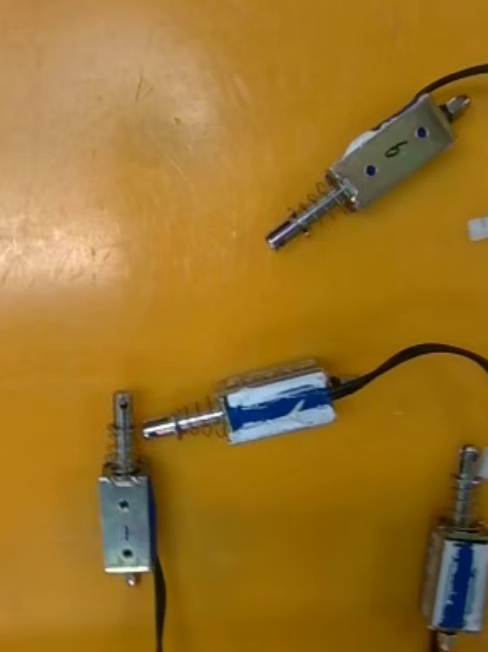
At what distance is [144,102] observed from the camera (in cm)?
17.8

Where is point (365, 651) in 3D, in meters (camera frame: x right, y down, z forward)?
(0.038, 0.103, 0.201)

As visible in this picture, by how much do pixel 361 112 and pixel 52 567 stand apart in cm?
15.9

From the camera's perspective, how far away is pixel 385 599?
0.198 meters

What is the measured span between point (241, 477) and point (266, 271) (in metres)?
0.061

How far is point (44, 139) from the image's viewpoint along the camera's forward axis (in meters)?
0.178

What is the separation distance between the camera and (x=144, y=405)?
18.8 cm

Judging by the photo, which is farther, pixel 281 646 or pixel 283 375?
pixel 281 646

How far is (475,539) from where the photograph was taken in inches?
7.18

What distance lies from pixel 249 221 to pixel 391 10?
2.52 inches

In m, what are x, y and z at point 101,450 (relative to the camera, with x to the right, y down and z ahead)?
(-0.042, 0.037, 0.190)

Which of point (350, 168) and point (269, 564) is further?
point (269, 564)

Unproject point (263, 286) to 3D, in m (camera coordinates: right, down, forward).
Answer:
(0.005, -0.011, 0.184)

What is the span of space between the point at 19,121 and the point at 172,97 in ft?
0.137

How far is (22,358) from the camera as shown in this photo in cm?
18.6

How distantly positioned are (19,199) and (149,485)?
86 mm

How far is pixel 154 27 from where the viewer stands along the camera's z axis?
0.175m

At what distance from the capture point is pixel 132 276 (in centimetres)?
18.3

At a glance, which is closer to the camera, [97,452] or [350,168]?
[350,168]

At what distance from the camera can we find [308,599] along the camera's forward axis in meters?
0.198

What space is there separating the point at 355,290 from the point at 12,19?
115 mm
